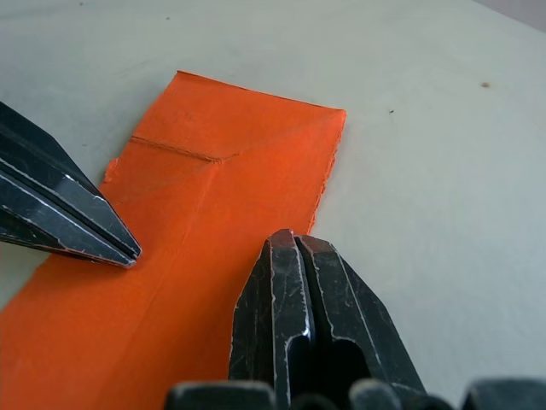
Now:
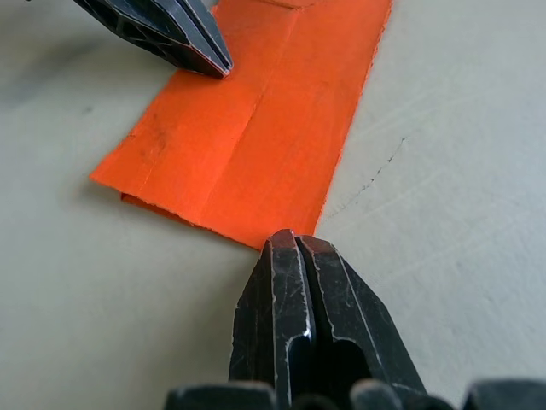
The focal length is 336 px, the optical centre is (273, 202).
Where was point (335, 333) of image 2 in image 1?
on the gripper
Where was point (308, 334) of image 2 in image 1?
on the gripper
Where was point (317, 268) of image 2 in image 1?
on the gripper
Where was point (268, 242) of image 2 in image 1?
on the gripper
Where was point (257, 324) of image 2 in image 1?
on the gripper
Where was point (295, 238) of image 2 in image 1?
on the gripper
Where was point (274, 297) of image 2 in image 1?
on the gripper
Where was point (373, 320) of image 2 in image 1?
on the gripper
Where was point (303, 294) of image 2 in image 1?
on the gripper
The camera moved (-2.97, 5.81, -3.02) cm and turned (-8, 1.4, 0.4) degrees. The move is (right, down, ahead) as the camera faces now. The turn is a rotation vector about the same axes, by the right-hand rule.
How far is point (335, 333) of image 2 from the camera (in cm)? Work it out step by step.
Match in image 1: it moves with the camera, so can't triangulate
Depth by eye ≈ 5.8 cm
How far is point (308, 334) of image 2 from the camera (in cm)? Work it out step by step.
Match in image 1: it moves with the camera, so can't triangulate
Depth by eye ≈ 5.8 cm
